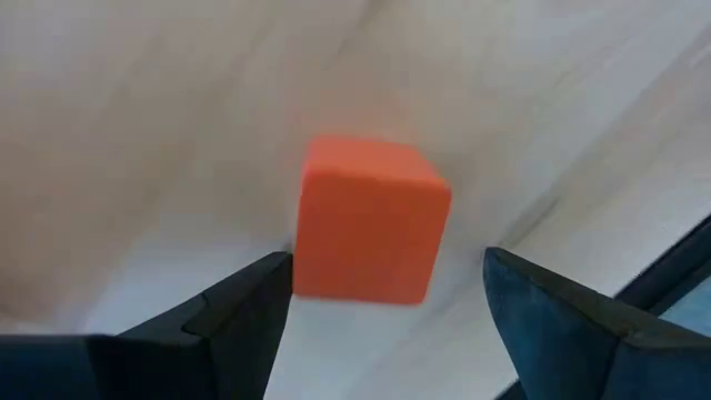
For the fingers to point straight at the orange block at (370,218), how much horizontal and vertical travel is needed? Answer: Left 0.7cm; up 2.8cm
